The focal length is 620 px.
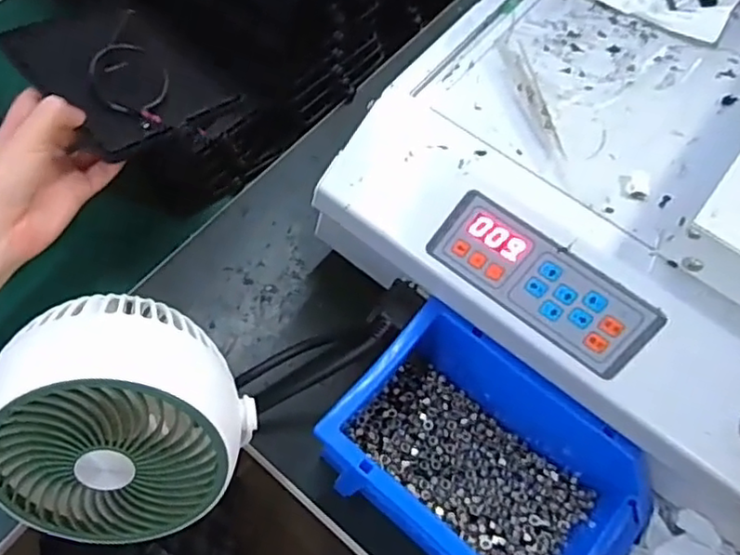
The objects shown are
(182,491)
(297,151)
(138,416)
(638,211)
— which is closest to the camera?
(138,416)

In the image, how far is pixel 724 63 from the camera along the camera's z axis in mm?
444

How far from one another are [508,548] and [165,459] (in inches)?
8.78

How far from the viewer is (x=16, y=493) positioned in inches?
12.03

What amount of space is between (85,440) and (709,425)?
31.5cm

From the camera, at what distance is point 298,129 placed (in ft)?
1.798

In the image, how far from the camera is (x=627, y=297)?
14.01 inches

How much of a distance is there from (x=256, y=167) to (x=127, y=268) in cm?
14.0

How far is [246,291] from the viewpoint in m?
0.470

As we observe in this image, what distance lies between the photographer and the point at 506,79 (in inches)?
15.69

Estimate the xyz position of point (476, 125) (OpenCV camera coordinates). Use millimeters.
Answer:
(55, -87, 378)

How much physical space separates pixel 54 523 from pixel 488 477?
278mm

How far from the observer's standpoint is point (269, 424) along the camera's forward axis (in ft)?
1.366

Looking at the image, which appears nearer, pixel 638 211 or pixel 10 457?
pixel 10 457

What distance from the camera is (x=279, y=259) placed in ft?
1.597

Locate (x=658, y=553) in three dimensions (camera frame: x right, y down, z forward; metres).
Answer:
(0.168, 0.170, 0.431)

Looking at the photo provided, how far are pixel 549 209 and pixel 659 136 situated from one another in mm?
89

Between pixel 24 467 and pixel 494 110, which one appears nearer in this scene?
pixel 24 467

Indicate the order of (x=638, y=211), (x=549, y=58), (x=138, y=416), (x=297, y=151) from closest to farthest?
(x=138, y=416)
(x=638, y=211)
(x=549, y=58)
(x=297, y=151)

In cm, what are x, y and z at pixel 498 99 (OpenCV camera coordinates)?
(6.9, -10.4, 39.0)

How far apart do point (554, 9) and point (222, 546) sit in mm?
620

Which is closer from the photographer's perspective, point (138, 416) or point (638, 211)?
point (138, 416)

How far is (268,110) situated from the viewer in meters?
0.516
